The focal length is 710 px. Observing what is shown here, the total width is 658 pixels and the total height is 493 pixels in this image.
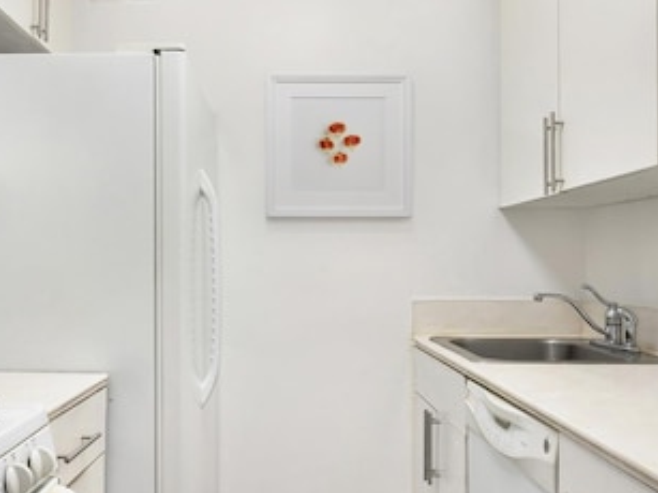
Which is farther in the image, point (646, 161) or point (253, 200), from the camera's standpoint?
point (253, 200)

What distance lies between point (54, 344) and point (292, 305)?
1007 millimetres

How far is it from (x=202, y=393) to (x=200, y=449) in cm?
16

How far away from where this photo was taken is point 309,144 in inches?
101

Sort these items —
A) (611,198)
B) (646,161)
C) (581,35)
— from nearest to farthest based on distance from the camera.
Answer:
(646,161) < (581,35) < (611,198)

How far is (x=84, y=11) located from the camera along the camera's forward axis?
2.54 metres

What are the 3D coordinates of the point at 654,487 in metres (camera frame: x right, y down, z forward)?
(0.40, 0.30, 0.90)

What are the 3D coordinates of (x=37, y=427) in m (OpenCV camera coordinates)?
(-0.50, 0.31, 1.17)

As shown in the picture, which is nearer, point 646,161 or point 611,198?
point 646,161

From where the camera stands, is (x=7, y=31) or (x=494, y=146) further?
(x=494, y=146)

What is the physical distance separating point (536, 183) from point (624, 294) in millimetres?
510

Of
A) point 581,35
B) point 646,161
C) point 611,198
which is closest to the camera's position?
point 646,161

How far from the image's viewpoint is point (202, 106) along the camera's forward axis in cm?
207

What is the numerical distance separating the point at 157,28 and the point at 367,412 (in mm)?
1574

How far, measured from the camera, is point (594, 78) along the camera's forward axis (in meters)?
1.81

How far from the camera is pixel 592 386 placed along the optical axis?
1495 mm

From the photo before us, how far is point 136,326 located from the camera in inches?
67.4

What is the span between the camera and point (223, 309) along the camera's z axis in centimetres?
253

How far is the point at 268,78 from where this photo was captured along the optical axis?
2576 mm

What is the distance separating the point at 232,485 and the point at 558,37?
180cm

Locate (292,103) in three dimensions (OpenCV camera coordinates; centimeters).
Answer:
(-14, -51, 257)

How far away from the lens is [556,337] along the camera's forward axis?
2.54m

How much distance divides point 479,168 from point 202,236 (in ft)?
3.69
